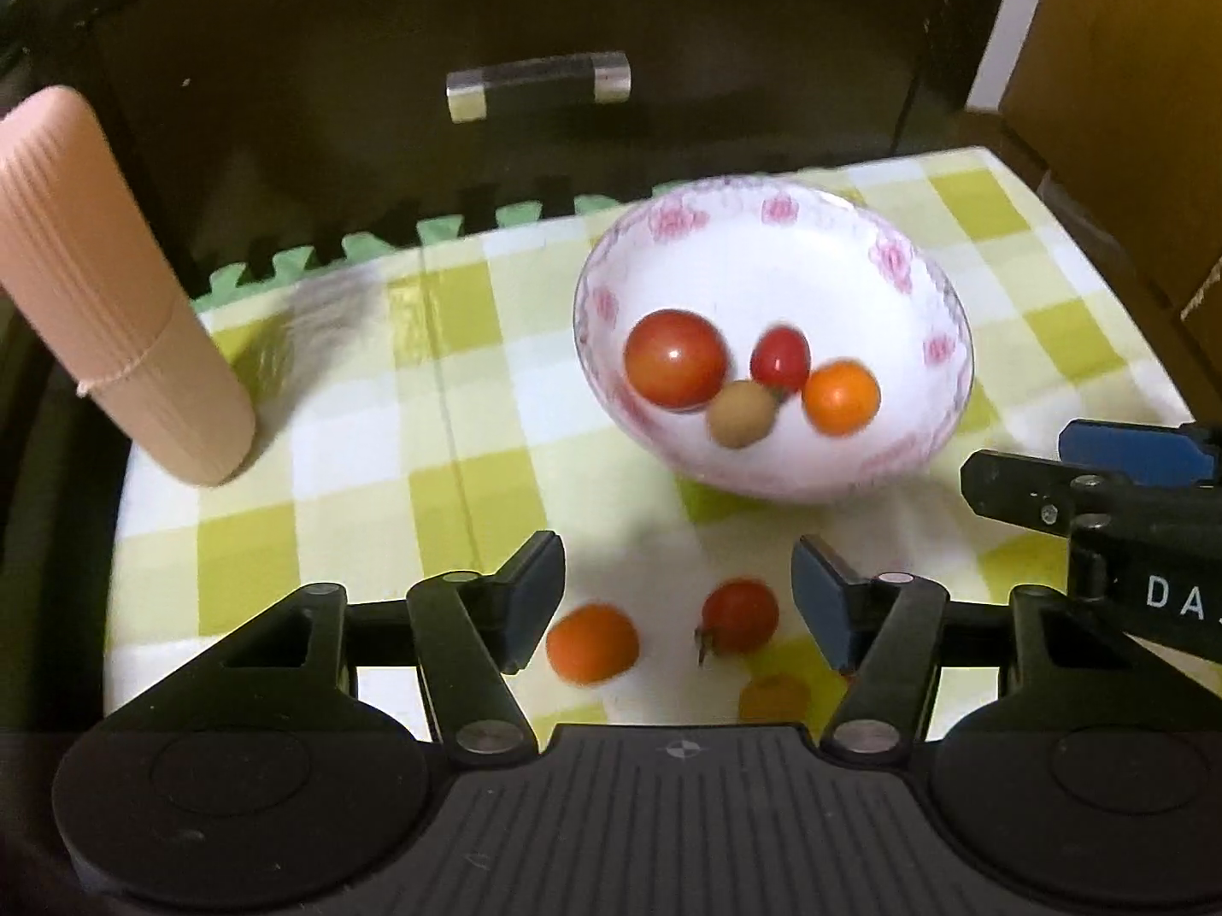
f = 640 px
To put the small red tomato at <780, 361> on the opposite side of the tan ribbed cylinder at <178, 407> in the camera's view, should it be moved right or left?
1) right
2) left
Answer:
2) left
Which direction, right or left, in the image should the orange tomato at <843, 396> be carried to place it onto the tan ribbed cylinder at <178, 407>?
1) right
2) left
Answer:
2) left
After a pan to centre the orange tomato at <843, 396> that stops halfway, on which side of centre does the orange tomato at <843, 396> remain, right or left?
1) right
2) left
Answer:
1) right
